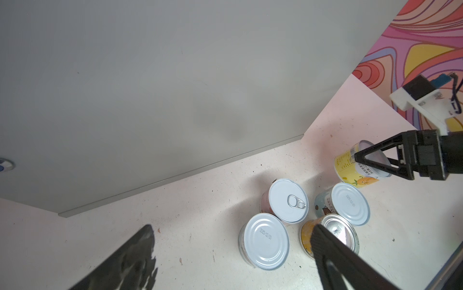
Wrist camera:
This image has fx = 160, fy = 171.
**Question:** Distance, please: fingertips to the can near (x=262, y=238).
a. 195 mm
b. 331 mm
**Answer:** a. 195 mm

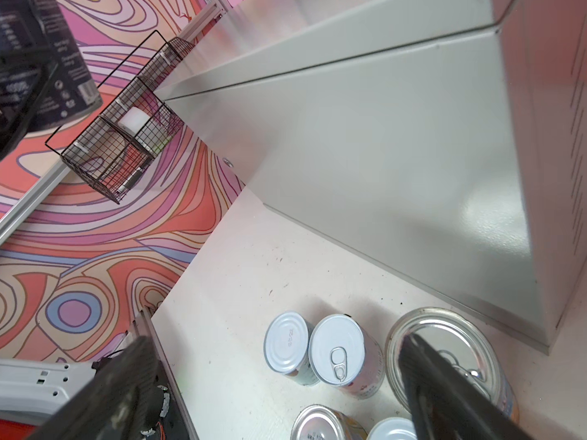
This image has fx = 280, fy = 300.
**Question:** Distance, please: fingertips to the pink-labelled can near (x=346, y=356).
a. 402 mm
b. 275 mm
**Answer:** b. 275 mm

